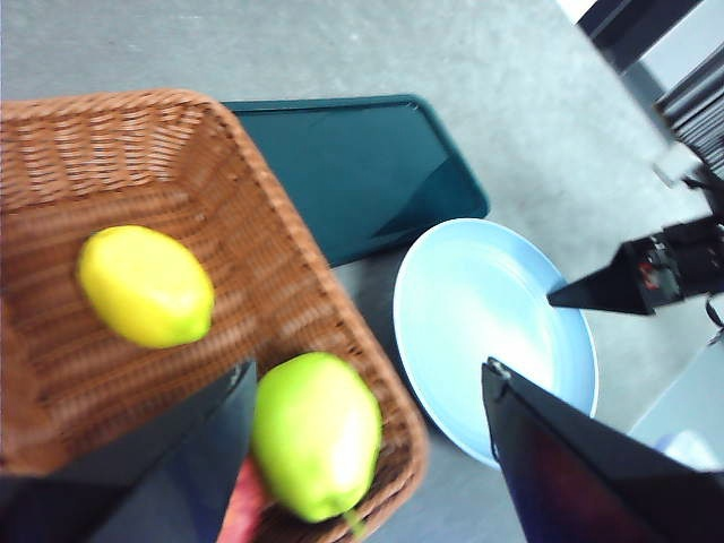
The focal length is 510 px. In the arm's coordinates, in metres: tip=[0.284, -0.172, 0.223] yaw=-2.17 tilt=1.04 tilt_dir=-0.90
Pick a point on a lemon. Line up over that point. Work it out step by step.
Lemon: at (144, 285)
Where the gripper would land: (201, 515)
Gap right in the image ≈ -0.061 m
Gap up in the image ≈ 0.096 m
Image right, in the arm's axes = (cos(yaw), sin(yaw)) = (cos(-2.17), sin(-2.17)) = (-0.564, -0.826)
Image up, in the arm's axes = (-sin(yaw), cos(yaw)) = (0.826, -0.564)
Move = gap right × image right + gap up × image up = -0.061 × (-0.564, -0.826) + 0.096 × (0.826, -0.564) = (0.114, -0.004) m
Goal = tip + move = (0.284, -0.172) + (0.114, -0.004) = (0.398, -0.176) m
Length of the move = √(0.114² + (-0.004)²) = 0.114 m
Lined up before the move (within 0.02 m)? 0.114 ≥ 0.02, so no
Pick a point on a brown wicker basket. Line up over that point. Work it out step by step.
Brown wicker basket: at (135, 146)
Where the gripper would land: (201, 515)
Gap right in the image ≈ -0.091 m
Gap up in the image ≈ 0.211 m
Image right, in the arm's axes = (cos(yaw), sin(yaw)) = (cos(-2.17), sin(-2.17)) = (-0.564, -0.826)
Image up, in the arm's axes = (-sin(yaw), cos(yaw)) = (0.826, -0.564)
Move = gap right × image right + gap up × image up = -0.091 × (-0.564, -0.826) + 0.211 × (0.826, -0.564) = (0.226, -0.044) m
Goal = tip + move = (0.284, -0.172) + (0.226, -0.044) = (0.510, -0.216) m
Length of the move = √(0.226² + (-0.044)²) = 0.230 m
Lined up before the move (within 0.02 m)? 0.230 ≥ 0.02, so no
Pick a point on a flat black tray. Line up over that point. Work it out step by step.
Flat black tray: at (339, 170)
Where the gripper would land: (201, 515)
Gap right in the image ≈ 0.066 m
Gap up in the image ≈ 0.288 m
Image right, in the arm's axes = (cos(yaw), sin(yaw)) = (cos(-2.17), sin(-2.17)) = (-0.564, -0.826)
Image up, in the arm's axes = (-sin(yaw), cos(yaw)) = (0.826, -0.564)
Move = gap right × image right + gap up × image up = 0.066 × (-0.564, -0.826) + 0.288 × (0.826, -0.564) = (0.201, -0.217) m
Goal = tip + move = (0.284, -0.172) + (0.201, -0.217) = (0.485, -0.389) m
Length of the move = √(0.201² + (-0.217)²) = 0.296 m
Lined up before the move (within 0.02 m)? 0.296 ≥ 0.02, so no
